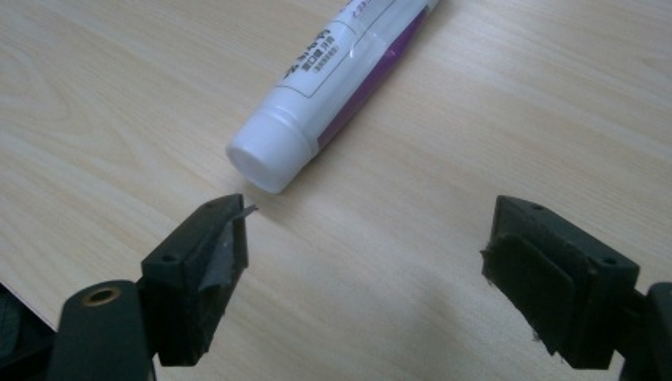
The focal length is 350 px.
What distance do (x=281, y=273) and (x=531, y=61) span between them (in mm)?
165

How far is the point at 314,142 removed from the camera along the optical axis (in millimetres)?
133

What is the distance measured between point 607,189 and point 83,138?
0.767 ft

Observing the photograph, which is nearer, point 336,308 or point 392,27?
point 336,308

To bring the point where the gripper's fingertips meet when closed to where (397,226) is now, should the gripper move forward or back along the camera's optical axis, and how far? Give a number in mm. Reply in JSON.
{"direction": "forward", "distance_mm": 25}

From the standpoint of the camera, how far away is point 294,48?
186mm

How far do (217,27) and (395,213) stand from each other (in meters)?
0.147

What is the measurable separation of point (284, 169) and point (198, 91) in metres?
0.080

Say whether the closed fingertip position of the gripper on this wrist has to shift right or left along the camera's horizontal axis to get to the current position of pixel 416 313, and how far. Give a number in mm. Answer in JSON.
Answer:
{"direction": "right", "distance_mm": 20}

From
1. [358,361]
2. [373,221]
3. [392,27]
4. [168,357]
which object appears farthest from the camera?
[392,27]

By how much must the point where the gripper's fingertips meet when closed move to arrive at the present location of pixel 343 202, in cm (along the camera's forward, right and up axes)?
(3.0, -0.6, 0.2)

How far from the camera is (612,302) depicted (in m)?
0.063

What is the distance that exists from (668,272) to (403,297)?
99mm

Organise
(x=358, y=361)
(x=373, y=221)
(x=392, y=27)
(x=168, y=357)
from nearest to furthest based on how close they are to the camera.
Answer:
(x=168, y=357) → (x=358, y=361) → (x=373, y=221) → (x=392, y=27)

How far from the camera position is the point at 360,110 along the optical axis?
165mm

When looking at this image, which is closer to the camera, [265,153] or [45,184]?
[265,153]

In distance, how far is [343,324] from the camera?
121mm

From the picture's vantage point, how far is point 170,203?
14.4 centimetres

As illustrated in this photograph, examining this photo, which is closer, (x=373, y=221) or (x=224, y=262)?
(x=224, y=262)

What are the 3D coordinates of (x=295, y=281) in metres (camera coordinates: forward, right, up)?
(0.128, -0.015, -0.034)

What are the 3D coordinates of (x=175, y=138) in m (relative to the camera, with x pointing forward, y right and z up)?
(0.159, -0.074, 0.024)

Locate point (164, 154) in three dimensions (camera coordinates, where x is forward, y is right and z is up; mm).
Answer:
(155, -77, 16)

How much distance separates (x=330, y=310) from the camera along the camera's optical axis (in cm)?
12.3

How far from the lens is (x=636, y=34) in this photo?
18.6cm

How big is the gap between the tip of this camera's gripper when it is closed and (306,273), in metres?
0.036

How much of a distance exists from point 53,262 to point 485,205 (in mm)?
173

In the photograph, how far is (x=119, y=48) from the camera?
188 millimetres
